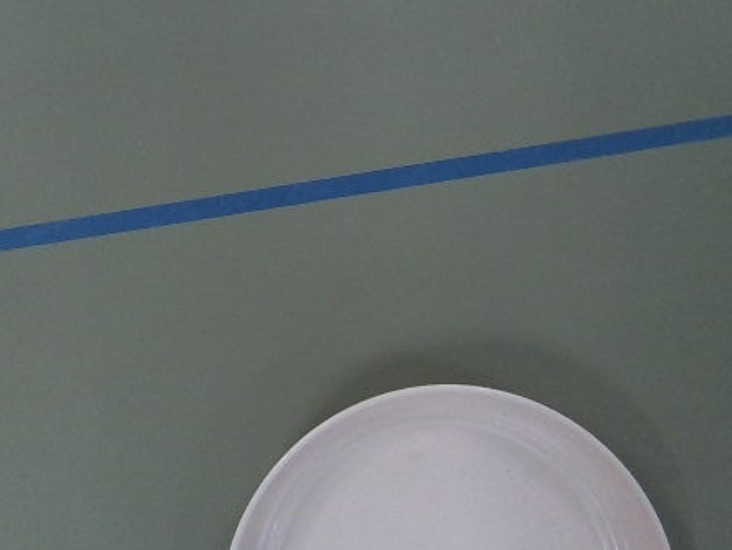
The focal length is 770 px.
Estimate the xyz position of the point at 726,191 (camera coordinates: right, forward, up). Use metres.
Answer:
(0.169, 0.374, 0.039)

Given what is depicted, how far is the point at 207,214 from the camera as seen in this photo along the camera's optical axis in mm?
358

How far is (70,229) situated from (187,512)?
5.67 inches

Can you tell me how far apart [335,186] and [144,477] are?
0.163m

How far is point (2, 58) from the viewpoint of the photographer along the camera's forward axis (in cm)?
35.1

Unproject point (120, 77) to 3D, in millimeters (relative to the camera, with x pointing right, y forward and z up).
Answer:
(-116, 355, 94)

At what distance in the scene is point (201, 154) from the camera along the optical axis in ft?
1.173

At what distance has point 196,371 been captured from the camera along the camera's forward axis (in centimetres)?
35.7

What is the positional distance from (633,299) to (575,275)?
2.9 cm

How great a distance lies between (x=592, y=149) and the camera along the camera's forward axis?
370 mm

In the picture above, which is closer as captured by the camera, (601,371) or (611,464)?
(611,464)

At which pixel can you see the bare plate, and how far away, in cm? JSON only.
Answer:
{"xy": [449, 537], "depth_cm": 36.0}

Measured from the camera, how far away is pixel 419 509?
0.358 m

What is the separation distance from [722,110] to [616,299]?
0.336 feet

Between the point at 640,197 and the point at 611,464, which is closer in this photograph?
the point at 611,464

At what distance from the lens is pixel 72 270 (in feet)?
1.159

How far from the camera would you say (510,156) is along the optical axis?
36.7 cm
